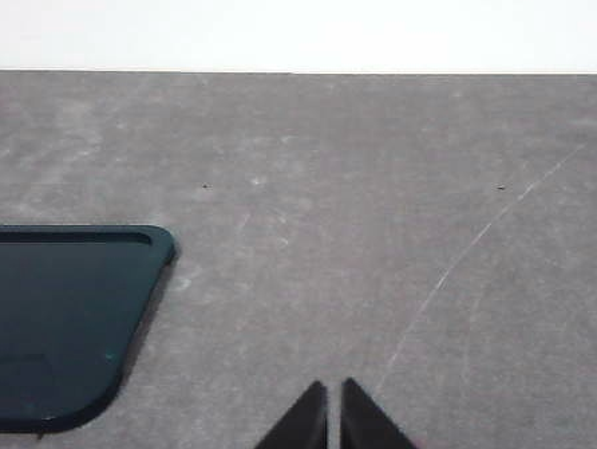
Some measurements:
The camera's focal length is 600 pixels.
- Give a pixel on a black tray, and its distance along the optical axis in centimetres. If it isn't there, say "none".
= column 11, row 326, 32.0 cm
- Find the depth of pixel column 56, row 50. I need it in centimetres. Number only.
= 70.6
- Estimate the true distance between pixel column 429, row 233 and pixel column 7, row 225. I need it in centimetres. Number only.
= 27.6
